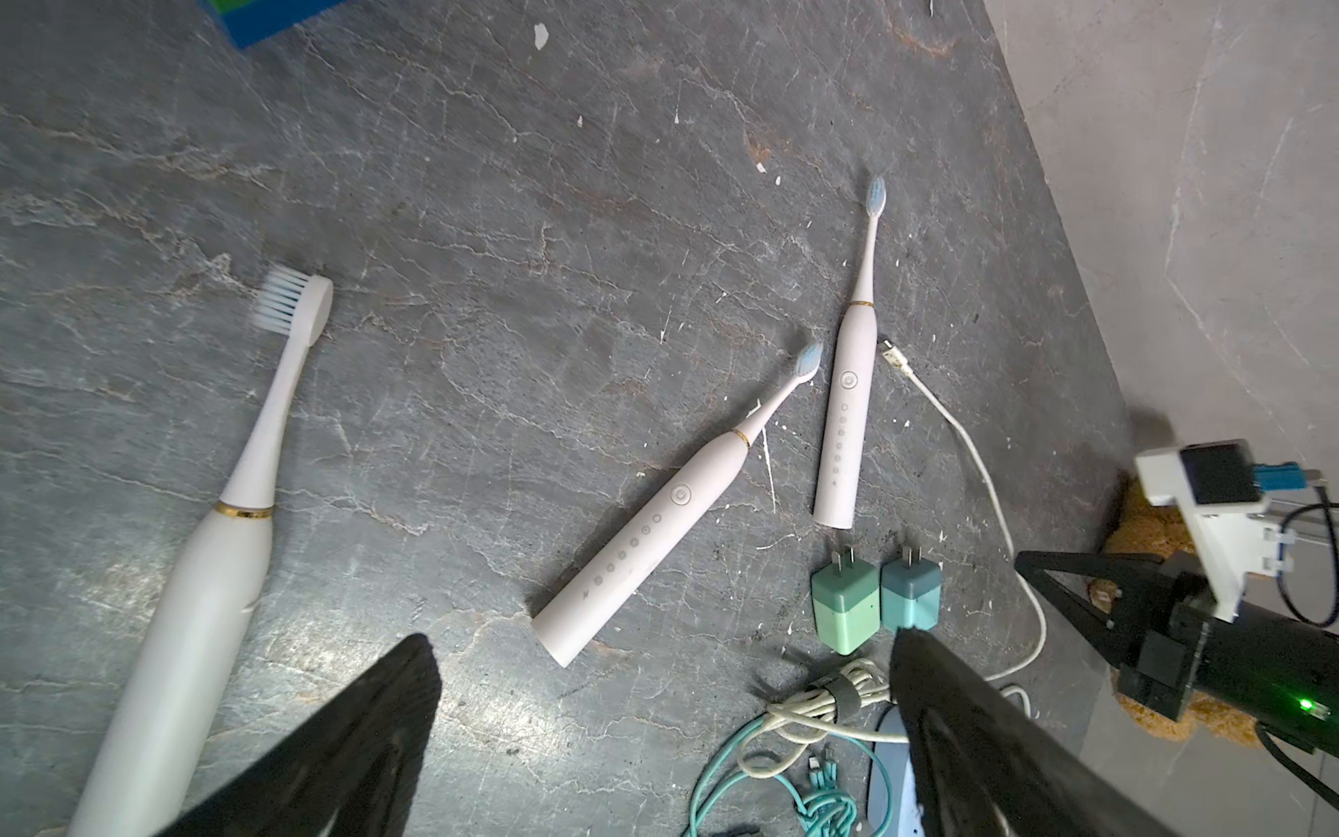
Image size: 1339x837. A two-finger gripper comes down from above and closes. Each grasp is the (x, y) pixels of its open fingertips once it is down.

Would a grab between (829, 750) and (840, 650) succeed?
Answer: Yes

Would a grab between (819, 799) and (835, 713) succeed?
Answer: No

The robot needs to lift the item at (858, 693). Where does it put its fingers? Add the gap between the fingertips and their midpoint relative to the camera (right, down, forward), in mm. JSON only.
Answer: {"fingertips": [[819, 739], [834, 658]], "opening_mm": 53, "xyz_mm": [111, 196, 327]}

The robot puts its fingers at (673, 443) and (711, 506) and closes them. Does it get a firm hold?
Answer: Yes

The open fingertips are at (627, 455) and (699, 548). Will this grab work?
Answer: Yes

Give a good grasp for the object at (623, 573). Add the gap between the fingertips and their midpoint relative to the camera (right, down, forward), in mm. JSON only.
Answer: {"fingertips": [[642, 456], [699, 534]], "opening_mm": 58, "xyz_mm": [2, 48, 249]}

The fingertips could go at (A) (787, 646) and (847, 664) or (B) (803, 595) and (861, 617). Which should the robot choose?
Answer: B

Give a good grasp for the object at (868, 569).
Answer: [[793, 601], [871, 557]]

